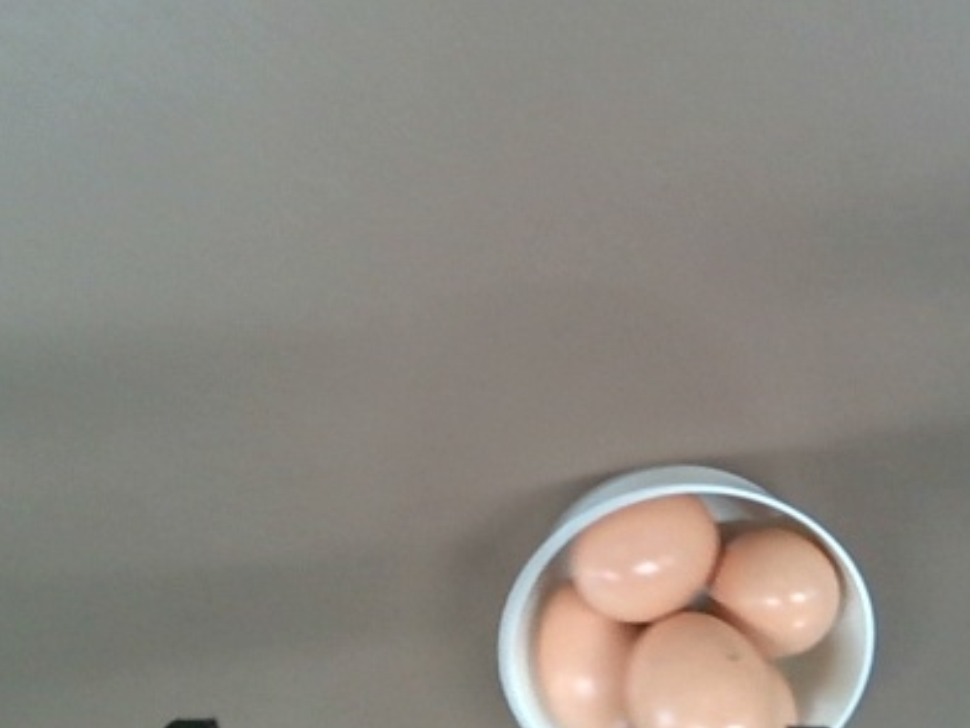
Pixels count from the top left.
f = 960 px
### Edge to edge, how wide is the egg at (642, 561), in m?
Approximately 0.049 m.

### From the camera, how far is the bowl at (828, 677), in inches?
Approximately 13.1 in.

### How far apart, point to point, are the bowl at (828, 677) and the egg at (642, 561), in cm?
Approximately 8.7 cm.

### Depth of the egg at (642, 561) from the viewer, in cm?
Approximately 30.4 cm.

